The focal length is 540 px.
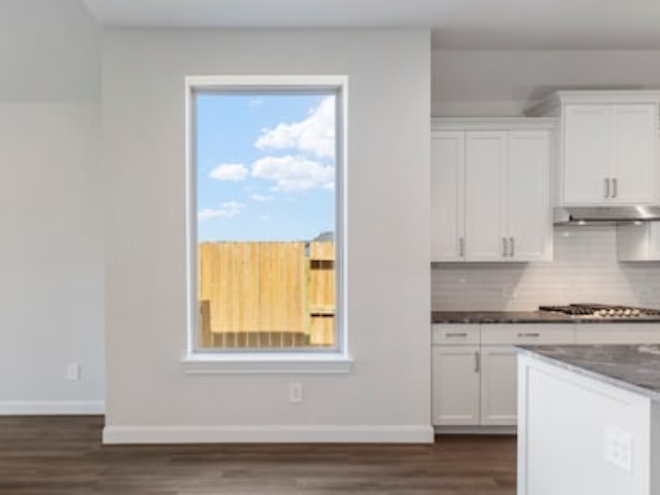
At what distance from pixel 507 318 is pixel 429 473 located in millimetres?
1367

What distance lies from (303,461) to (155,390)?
115 centimetres

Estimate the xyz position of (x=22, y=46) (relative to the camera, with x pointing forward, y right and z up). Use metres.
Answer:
(3.97, -2.36, 1.54)

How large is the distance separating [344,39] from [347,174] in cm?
94

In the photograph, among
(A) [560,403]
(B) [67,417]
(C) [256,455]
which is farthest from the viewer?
(B) [67,417]

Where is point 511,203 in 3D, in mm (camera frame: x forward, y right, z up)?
(4475, 1402, 339)

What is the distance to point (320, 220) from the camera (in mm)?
4023

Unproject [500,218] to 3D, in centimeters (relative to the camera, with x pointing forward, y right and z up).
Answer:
(447, 132, 22)

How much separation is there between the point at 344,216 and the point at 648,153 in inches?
96.7

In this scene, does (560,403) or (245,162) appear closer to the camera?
(560,403)

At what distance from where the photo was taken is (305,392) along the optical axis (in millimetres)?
3798

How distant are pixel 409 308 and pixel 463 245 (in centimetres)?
85

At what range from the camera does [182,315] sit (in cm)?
369

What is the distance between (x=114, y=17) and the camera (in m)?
3.51

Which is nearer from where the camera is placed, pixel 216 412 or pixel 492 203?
pixel 216 412

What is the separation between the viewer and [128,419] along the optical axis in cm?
361

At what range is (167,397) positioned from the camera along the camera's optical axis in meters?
3.66

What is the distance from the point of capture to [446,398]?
13.3ft

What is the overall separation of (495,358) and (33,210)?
393 centimetres

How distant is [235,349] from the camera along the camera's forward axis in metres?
3.92

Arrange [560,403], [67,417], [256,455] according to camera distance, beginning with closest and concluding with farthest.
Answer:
[560,403]
[256,455]
[67,417]

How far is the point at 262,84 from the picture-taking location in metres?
3.86
